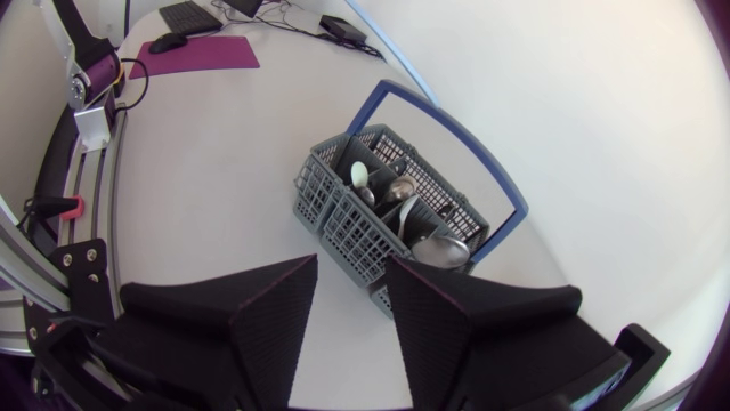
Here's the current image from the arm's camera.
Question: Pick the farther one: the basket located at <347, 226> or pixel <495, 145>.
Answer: Pixel <495, 145>

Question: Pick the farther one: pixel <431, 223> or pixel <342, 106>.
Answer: Pixel <342, 106>

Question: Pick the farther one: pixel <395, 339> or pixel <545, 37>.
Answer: Pixel <545, 37>

